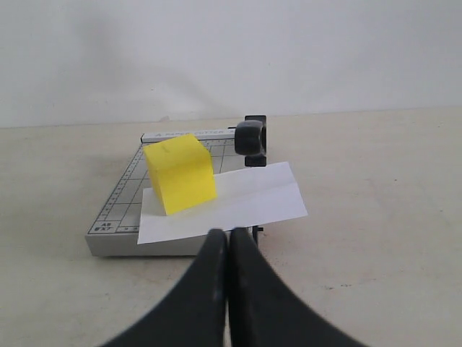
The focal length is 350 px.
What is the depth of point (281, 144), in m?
0.582
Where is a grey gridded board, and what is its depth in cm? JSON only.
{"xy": [111, 236], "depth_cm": 37.9}
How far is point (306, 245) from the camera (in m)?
0.387
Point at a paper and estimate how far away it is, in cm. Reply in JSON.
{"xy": [254, 195], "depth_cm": 40.5}
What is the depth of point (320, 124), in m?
0.632
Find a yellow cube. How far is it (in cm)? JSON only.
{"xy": [178, 162], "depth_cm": 37.3}
